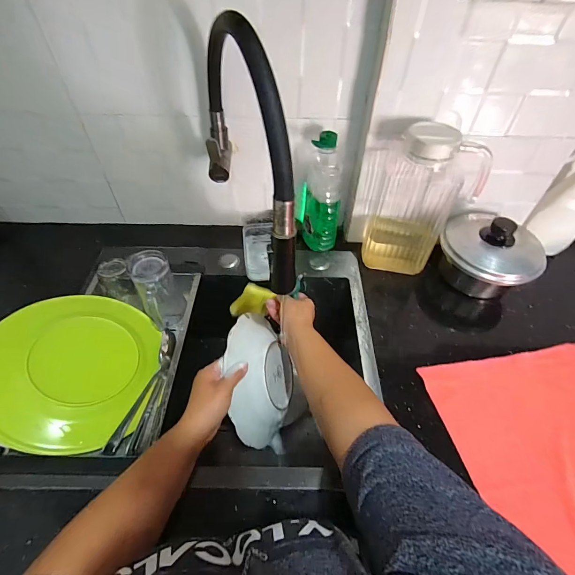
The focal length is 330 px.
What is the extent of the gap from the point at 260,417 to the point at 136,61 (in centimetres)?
58.0

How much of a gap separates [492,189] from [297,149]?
1.185 feet

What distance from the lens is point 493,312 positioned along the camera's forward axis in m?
0.635

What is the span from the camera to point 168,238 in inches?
30.50

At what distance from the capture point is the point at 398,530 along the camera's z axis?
9.49 inches

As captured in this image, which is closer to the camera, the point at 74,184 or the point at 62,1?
the point at 62,1

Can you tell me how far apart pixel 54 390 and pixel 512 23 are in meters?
0.772

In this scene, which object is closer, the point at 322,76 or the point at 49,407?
the point at 49,407

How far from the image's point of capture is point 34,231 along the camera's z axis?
2.191ft

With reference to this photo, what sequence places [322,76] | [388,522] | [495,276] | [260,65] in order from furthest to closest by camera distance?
[495,276] → [322,76] → [260,65] → [388,522]

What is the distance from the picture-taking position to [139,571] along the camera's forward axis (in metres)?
0.269

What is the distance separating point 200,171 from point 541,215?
0.672m

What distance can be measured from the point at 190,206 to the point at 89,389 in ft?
1.299

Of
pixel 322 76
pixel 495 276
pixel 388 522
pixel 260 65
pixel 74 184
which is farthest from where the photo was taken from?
pixel 74 184

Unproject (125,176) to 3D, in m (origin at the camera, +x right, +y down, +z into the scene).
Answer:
(-0.322, -0.221, 0.655)

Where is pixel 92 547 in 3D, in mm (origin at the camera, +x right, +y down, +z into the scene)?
(-180, 241, 304)

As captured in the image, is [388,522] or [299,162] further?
[299,162]

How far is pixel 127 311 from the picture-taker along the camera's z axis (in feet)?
1.839

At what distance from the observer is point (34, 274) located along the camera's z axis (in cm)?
66.2

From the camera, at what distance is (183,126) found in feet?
1.906

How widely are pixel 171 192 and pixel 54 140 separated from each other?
0.713 ft

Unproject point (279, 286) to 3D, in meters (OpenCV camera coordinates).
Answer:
(-0.010, -0.001, 0.414)

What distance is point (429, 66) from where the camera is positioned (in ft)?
1.521
